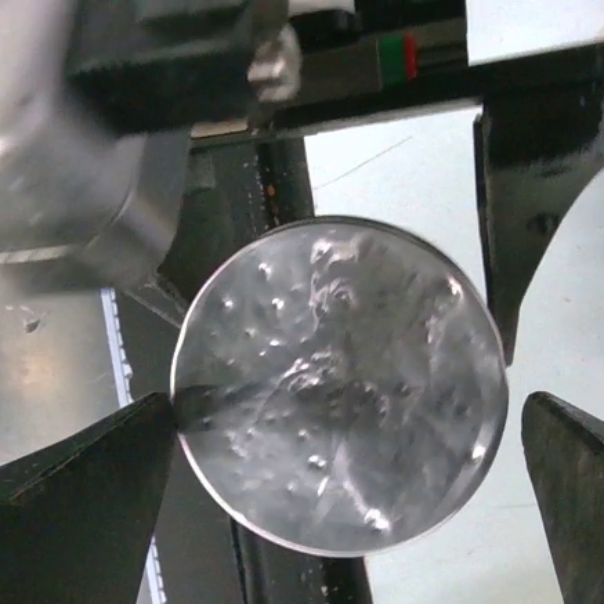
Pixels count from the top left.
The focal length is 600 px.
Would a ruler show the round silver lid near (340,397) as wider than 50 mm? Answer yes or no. yes
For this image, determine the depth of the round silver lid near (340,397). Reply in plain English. Along the camera's viewing axis, the round silver lid near (340,397) is 5.7 in out.
